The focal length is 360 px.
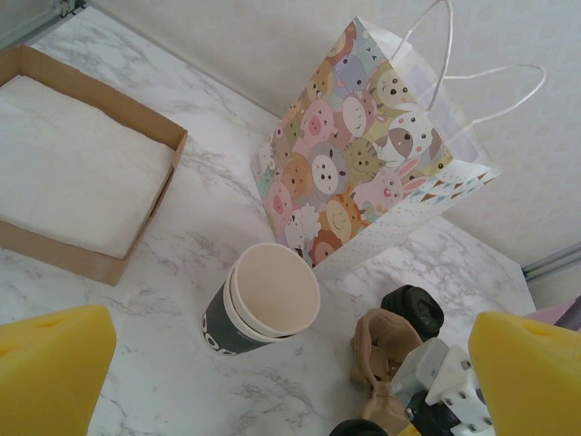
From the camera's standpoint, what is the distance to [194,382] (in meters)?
0.357

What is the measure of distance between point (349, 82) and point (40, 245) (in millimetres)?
354

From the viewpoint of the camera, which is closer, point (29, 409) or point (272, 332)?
point (29, 409)

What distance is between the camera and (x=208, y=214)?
0.480 m

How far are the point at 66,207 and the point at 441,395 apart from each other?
0.374 meters

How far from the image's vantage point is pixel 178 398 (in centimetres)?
34.2

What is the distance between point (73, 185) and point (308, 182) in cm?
26.9

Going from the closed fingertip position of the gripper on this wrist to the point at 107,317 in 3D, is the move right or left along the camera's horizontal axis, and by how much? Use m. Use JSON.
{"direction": "left", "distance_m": 0.049}

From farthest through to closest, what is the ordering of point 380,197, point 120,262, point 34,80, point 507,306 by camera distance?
point 507,306 → point 34,80 → point 380,197 → point 120,262

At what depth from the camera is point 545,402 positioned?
0.224 feet

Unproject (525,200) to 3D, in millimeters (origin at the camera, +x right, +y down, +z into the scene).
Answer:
(528, -36, 788)

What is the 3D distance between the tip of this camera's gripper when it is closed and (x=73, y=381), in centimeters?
5.3

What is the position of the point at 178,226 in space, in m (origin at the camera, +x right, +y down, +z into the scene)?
(-0.139, 0.013, 0.445)

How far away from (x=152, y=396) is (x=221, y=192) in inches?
10.84

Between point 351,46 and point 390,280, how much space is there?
38.1 cm

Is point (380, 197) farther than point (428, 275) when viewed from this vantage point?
No

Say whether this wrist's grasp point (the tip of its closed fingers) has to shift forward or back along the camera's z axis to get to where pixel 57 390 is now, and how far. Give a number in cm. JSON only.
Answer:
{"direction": "back", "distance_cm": 2.1}

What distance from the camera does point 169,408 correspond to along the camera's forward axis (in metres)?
0.334

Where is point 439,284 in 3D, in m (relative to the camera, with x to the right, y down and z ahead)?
(0.289, 0.131, 0.681)

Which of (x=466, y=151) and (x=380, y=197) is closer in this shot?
(x=380, y=197)

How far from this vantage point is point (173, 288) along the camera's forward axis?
39.9 cm

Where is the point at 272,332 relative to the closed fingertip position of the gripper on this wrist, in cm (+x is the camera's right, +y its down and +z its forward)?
(-1.5, 6.6, 19.8)

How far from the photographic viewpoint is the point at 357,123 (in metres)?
0.392

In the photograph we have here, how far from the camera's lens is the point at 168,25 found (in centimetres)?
61.9

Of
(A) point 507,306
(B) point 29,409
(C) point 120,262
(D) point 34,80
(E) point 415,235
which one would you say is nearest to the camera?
(B) point 29,409

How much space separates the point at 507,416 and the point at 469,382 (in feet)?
0.306

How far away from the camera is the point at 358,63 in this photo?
39.4 cm
